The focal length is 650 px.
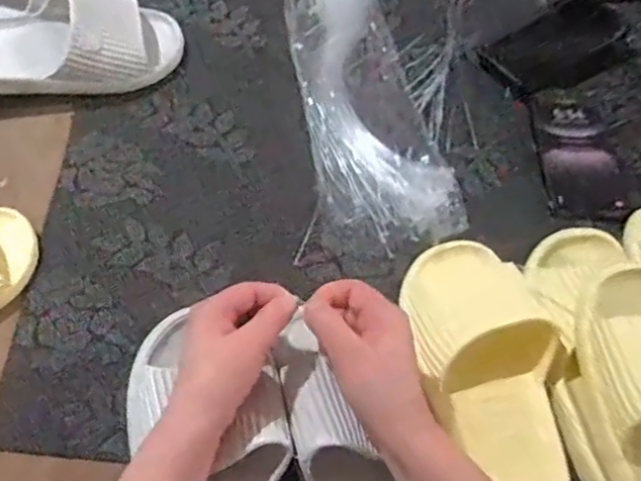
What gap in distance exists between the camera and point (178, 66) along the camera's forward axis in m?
0.718

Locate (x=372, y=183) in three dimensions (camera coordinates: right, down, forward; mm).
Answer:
(46, -53, 652)

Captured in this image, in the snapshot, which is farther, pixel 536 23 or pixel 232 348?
pixel 536 23

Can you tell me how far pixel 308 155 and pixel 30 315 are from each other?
1.008 ft

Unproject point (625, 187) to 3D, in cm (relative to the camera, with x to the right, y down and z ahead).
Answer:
(28.9, -4.7, 68.8)

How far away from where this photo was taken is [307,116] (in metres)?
0.680

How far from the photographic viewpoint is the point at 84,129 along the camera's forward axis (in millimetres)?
655

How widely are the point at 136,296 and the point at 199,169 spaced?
15.8cm

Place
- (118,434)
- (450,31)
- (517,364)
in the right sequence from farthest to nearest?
(450,31), (517,364), (118,434)

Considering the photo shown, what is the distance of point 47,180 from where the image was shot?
612mm

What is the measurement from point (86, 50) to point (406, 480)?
507 mm

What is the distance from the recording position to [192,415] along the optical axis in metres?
0.415

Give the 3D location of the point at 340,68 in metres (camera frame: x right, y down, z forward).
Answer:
(0.016, -0.180, 0.721)

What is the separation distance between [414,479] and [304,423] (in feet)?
0.269

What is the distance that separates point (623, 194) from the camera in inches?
26.93

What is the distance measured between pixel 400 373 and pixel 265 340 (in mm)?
97

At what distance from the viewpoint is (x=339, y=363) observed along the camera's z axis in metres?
0.454

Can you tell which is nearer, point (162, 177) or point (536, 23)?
point (162, 177)

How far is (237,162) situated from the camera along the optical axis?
2.167 ft

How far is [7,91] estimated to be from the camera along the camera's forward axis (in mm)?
654

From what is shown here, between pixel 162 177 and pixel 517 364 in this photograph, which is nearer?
pixel 517 364

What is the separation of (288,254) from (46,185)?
0.808ft

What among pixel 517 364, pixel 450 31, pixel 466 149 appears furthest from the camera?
pixel 450 31
